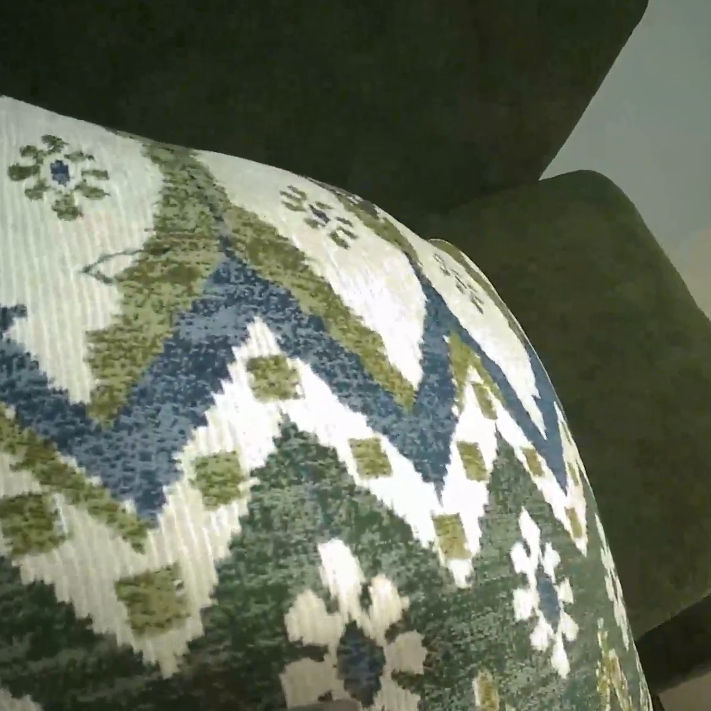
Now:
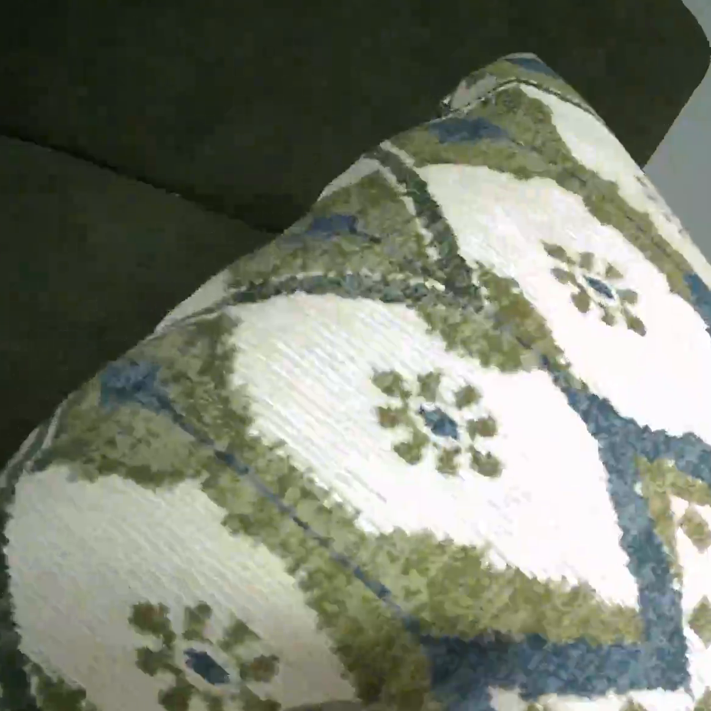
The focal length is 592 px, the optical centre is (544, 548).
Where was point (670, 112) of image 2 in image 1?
[609, 55]
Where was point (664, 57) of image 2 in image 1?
out of view
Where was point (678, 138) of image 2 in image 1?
[629, 89]
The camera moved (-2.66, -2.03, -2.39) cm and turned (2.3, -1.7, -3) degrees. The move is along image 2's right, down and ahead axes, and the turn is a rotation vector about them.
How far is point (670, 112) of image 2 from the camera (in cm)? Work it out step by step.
Match in image 1: (609, 55)
Lens distortion: too large to triangulate
Depth by eye ≈ 67.4 cm
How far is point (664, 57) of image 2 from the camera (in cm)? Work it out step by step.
Match in image 1: out of view, so can't triangulate
Depth by eye ≈ 60.1 cm
